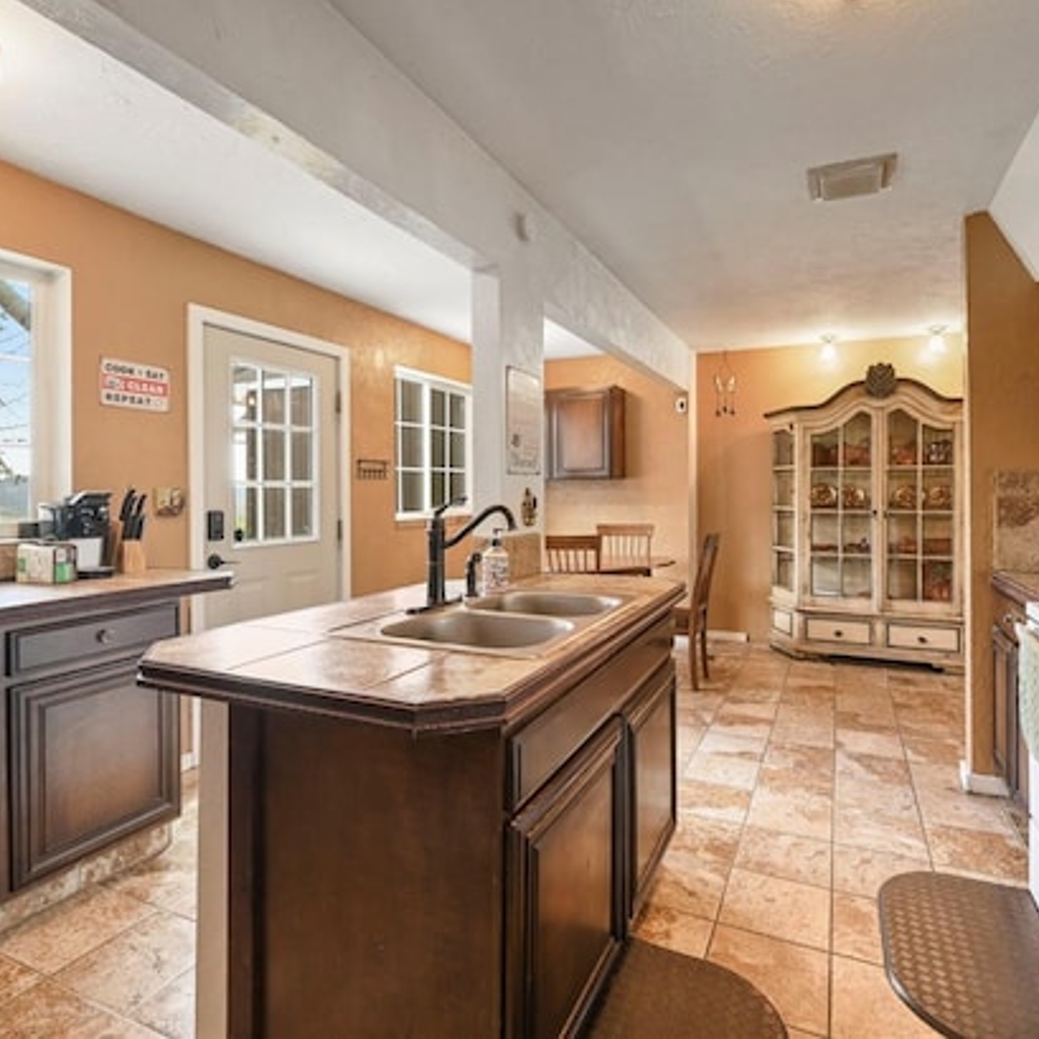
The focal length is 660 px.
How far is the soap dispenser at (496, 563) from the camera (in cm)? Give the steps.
Edge pixels: (495, 530), (494, 593)
Physical size ≈ 19.7 cm
Size in pixels = √((495 − 494)² + (593 − 530)²) = 63 px
Depth = focal length × physical size / size in pixels = 660 × 19.7 / 63 = 206.4 cm
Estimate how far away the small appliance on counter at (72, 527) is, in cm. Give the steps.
Edge pixels: (84, 490), (84, 574)
Physical size ≈ 30.3 cm
Size in pixels = 574 − 490 = 84 px
Depth = focal length × physical size / size in pixels = 660 × 30.3 / 84 = 238.1 cm
